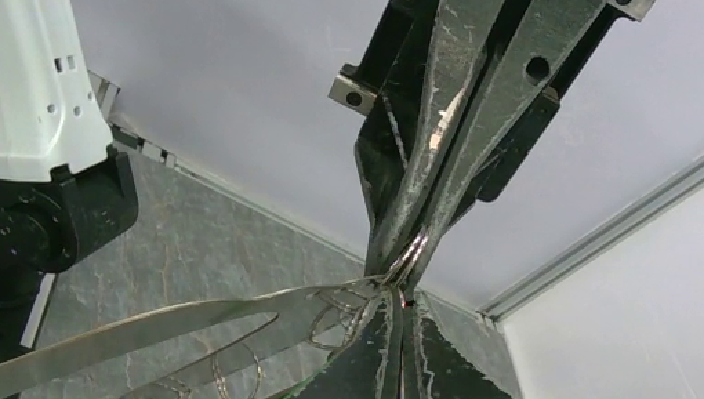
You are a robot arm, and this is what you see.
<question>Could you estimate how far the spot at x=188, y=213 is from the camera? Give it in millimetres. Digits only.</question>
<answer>682</answer>
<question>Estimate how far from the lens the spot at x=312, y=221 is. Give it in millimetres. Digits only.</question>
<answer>887</answer>
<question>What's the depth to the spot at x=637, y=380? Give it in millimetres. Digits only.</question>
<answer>823</answer>
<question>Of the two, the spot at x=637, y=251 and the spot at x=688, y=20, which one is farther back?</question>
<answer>spot at x=637, y=251</answer>
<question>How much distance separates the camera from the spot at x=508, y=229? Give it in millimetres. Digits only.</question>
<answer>952</answer>
